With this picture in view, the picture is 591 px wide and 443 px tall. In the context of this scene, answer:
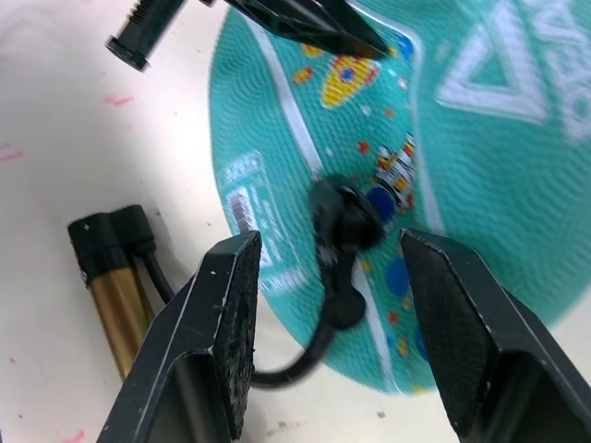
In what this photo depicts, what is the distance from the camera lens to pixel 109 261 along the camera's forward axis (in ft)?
0.712

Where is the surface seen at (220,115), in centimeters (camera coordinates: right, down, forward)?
(-3.5, -4.7, 16.5)

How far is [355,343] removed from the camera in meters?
0.126

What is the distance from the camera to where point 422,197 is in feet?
0.348

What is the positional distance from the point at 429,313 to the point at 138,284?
7.50 inches

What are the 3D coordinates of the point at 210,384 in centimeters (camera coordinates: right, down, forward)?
(-1.5, 2.8, 6.1)

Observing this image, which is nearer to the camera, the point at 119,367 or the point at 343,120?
the point at 343,120

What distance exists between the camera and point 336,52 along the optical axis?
13.4 centimetres

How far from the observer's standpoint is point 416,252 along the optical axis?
9.0 centimetres

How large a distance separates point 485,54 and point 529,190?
0.122 feet

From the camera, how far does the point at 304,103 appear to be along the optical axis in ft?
0.463

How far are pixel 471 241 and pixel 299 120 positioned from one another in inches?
3.10

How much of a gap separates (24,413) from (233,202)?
0.682ft

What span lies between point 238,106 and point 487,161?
104mm

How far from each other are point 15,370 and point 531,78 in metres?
0.312

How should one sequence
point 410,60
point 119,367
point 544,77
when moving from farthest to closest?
point 119,367 > point 410,60 > point 544,77

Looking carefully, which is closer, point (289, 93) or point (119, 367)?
point (289, 93)

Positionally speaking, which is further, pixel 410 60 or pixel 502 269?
pixel 410 60

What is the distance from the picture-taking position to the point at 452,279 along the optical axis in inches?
2.75

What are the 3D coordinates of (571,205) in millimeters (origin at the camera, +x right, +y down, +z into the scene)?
(64, -3, 83)

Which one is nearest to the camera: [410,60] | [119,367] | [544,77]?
[544,77]

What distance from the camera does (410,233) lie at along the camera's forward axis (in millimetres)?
101

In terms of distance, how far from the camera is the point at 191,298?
6.7cm
